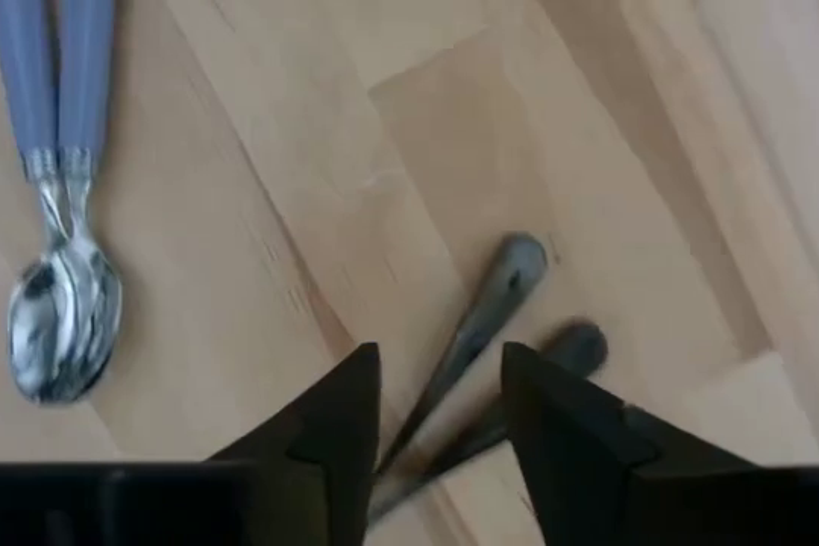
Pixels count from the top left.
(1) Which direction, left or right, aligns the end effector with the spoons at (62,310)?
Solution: Left.
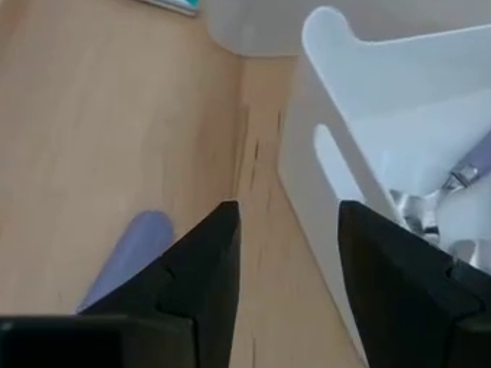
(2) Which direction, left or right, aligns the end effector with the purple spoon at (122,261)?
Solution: Left.
